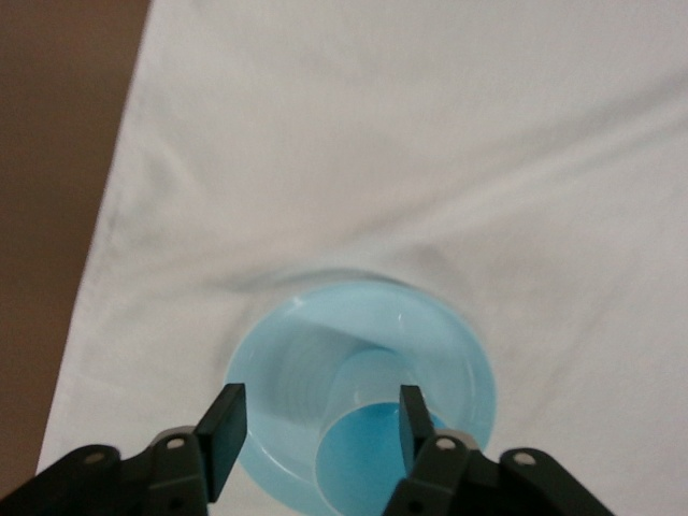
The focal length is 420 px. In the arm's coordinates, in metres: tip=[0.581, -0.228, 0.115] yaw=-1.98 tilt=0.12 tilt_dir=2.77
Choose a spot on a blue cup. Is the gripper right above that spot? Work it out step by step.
Blue cup: at (324, 364)
Spot straight below the gripper: (330, 324)
Gap right in the picture ≈ -0.006 m
Gap up in the picture ≈ -0.029 m
Picture right, in the arm's axes = (cos(yaw), sin(yaw)) = (cos(-1.98), sin(-1.98)) = (-0.398, -0.917)
Picture up, in the arm's axes = (-sin(yaw), cos(yaw)) = (0.917, -0.398)
Move = gap right × picture right + gap up × picture up = -0.006 × (-0.398, -0.917) + (-0.029) × (0.917, -0.398) = (-0.024, 0.017) m
New position = tip + move = (0.581, -0.228) + (-0.024, 0.017) = (0.557, -0.211) m
Distance to move = √((-0.024)² + 0.017²) = 0.029 m
Lined up (within 0.02 m)? 0.029 ≥ 0.02, so no
